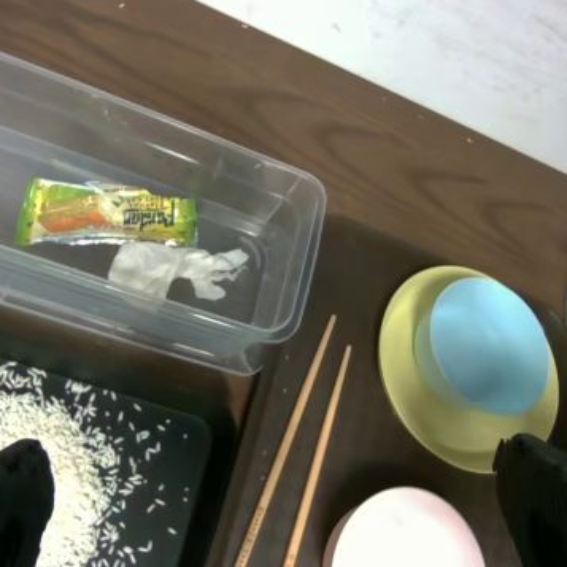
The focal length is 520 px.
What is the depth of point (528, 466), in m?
0.09
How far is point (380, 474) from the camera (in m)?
0.41
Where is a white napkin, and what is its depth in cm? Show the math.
Position in the image: (148, 264)
Endpoints: (112, 266), (237, 275)
Size in the image = √((237 − 112)² + (275 − 266)²) = 125 px
True size ≈ 10.0 cm
Depth = focal length × true size / size in the image = 520 × 10.0 / 125 = 41.6 cm
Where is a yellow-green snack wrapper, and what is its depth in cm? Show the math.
Position in the image: (96, 212)
Endpoints: (23, 211), (196, 212)
Size in the image = √((196 − 23)² + (212 − 211)²) = 173 px
True size ≈ 13.2 cm
Depth = focal length × true size / size in the image = 520 × 13.2 / 173 = 39.7 cm
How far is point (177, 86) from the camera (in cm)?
50.2
